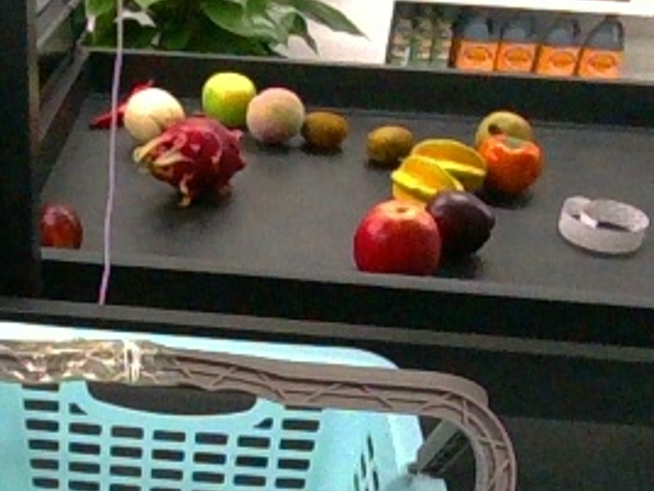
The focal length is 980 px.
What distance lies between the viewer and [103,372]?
373 mm

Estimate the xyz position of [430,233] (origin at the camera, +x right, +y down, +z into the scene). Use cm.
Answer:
(11.7, -1.6, 117.2)

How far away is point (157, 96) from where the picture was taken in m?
1.42

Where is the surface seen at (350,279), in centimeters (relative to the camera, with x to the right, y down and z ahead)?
(2.3, 3.2, 103.5)

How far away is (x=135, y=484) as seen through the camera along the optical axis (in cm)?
64.4

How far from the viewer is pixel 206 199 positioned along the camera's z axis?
1.33 meters

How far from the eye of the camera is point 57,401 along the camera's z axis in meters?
0.61

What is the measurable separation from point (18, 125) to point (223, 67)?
84.0cm

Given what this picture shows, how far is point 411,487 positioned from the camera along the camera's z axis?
52.1 cm

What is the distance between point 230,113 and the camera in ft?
5.14

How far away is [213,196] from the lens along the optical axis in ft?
4.39

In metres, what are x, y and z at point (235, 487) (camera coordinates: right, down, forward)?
(-0.060, 0.159, 0.654)

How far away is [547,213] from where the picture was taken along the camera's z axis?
1.42 m
